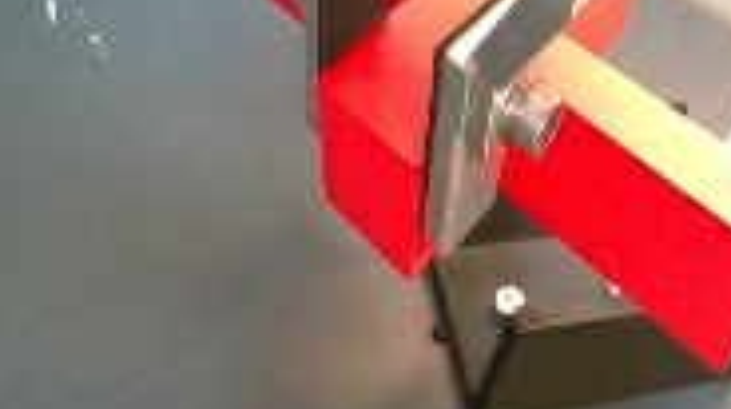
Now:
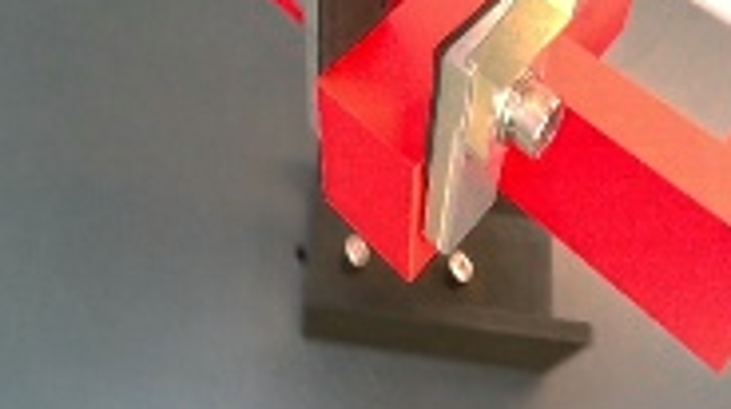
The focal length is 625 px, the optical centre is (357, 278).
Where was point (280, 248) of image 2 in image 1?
[410, 333]
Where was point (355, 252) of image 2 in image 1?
[508, 303]
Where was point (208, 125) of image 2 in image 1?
[284, 227]
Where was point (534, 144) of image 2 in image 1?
moved
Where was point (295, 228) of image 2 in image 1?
[420, 307]
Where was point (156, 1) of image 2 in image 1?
[187, 120]
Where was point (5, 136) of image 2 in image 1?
[27, 304]
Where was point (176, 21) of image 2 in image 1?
[216, 134]
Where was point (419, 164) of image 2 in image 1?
moved
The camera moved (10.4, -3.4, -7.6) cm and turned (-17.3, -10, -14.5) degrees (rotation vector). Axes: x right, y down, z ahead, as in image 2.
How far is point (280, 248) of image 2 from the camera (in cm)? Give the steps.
In image 1: (410, 333)
Lens distortion: small, but non-square pixels can throw off triangulation
Depth by eye ≈ 30.6 cm
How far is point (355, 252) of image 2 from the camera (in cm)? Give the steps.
In image 1: (508, 303)
Lens distortion: small
Without the rotation = (508, 303) rotated by (17.3, 10, 14.5) degrees = (648, 164)
Disparity in x = 648 − 355 = 293 px
Pixels from centre = 648 − 357 = 291 px
Depth = (focal length × move right − pixels from centre × move ahead) ÷ disparity = (625 × 10.4 − 291 × (-7.6)) ÷ 293 = (6500 − (-2211.6)) ÷ 293 = 8711.6 ÷ 293 = 29.7 cm
